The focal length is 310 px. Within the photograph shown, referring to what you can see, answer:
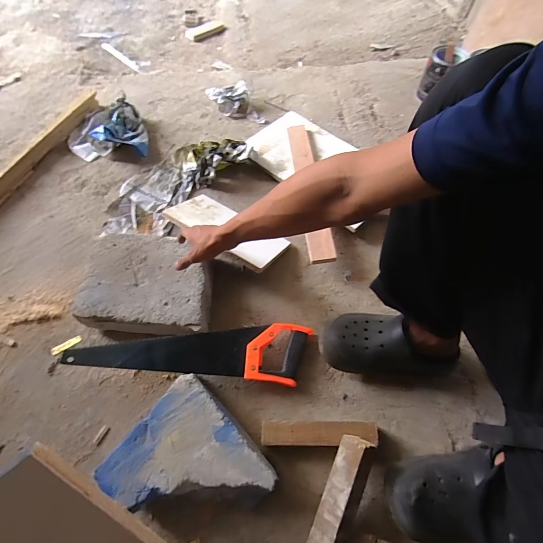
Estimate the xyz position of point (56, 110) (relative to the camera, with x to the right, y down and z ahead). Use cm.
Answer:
(-65.1, -48.7, 101.0)

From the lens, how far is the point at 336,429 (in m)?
0.518

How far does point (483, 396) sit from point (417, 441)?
0.166m

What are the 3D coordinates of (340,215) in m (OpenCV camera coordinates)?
(0.081, -0.064, 0.364)

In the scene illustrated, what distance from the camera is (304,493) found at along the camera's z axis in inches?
20.14

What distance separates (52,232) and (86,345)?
32.0cm

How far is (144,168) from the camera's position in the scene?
868 mm

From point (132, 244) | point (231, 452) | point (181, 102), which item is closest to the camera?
point (231, 452)

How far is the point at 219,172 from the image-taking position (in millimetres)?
861

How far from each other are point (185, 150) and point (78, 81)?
51.5 cm

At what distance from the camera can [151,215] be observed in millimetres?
803

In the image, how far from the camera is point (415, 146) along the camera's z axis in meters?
0.281

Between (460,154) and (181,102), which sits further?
(181,102)

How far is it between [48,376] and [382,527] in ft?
2.159

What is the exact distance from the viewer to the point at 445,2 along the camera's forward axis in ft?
4.840

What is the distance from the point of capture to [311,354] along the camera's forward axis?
62.2cm

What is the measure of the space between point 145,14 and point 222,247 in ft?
4.440

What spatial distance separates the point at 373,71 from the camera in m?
1.120

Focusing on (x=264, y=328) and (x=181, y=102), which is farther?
(x=181, y=102)

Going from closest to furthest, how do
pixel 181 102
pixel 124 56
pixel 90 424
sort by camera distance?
pixel 90 424 < pixel 181 102 < pixel 124 56

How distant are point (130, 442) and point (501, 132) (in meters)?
0.604

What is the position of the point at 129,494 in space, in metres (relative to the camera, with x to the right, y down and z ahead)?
(-0.209, 0.330, 0.455)

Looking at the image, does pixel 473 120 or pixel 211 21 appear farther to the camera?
pixel 211 21
